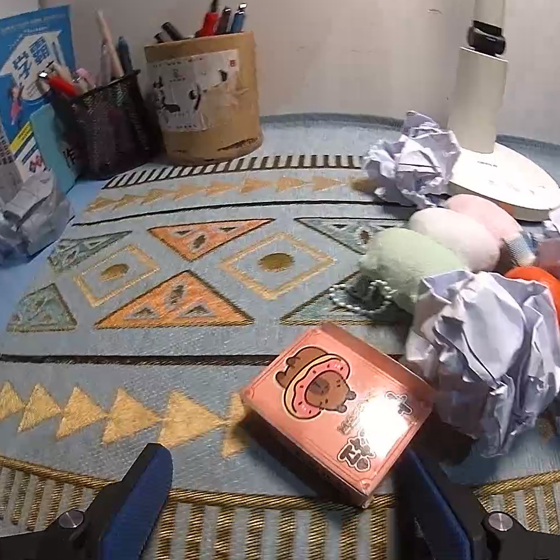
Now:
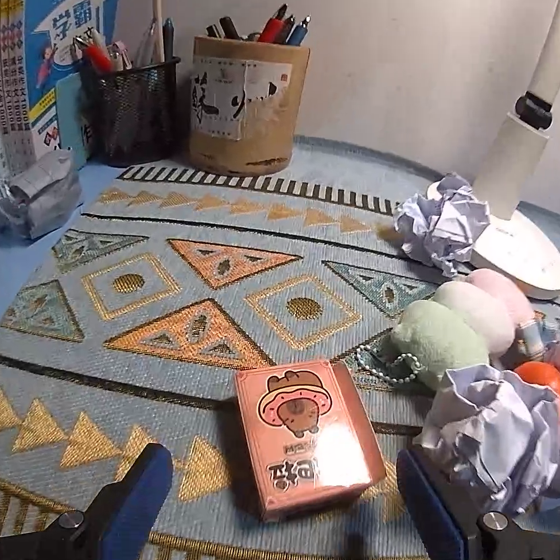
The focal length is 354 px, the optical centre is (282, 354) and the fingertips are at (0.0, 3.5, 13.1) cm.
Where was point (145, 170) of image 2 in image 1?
[127, 176]
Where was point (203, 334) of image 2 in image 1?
[180, 300]
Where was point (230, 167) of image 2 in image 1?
[204, 157]
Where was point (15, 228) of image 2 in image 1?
[17, 250]
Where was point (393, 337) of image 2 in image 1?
[363, 269]
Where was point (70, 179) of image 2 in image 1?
[56, 196]
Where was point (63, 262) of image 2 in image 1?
[58, 267]
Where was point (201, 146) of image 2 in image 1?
[174, 144]
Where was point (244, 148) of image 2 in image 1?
[212, 136]
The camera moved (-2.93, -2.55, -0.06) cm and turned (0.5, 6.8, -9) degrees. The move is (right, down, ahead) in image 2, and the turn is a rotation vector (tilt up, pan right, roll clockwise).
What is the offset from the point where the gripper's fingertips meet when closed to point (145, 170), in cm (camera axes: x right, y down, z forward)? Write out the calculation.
Match in image 1: (127, 176)
Lens distortion: large, but it has little effect on this depth
Without the rotation = (127, 176) rotated by (-0.5, -6.8, 9) degrees = (107, 143)
Disparity in x = 107 − 145 = -38 px
Pixels from centre = 107 − 282 = -175 px
Depth = (focal length × move right − pixels from centre × move ahead) ÷ disparity = (354 × (-2.93) − (-175) × (-0.06)) ÷ (-38) = (-1037.22 − 10.5) ÷ (-38) = -1047.72 ÷ (-38) = 27.6 cm
Right of the camera ≈ -12.6 cm
Down from the camera ≈ -17.0 cm
From the fingertips = (right, down, depth) − fingertips = (-12.6, -17.0, 27.6) − (0.0, 3.5, 13.1) = (-12.6, -20.5, 14.5) cm
Is that point where the fingertips would close? no
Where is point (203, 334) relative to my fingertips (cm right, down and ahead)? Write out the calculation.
Match in image 1: (180, 300)
Lens distortion: small
Without the rotation = (180, 300) rotated by (-0.5, -6.8, 9) degrees = (143, 282)
Disparity in x = 143 − 203 = -60 px
Pixels from centre = 143 − 282 = -139 px
Depth = (focal length × move right − pixels from centre × move ahead) ÷ disparity = (354 × (-2.93) − (-139) × (-0.06)) ÷ (-60) = (-1037.22 − 8.34) ÷ (-60) = -1045.56 ÷ (-60) = 17.4 cm
Right of the camera = (x − centre x) × depth ÷ focal length = (203 − 282) × 17.4 ÷ 354 = -3.9 cm
Down from the camera = (y − centre y) × depth ÷ focal length = (334 − 354) × 17.4 ÷ 354 = -1.0 cm
From the fingertips = (right, down, depth) − fingertips = (-3.9, -1.0, 17.4) − (0.0, 3.5, 13.1) = (-3.9, -4.5, 4.3) cm
Is that point where the fingertips would close? no
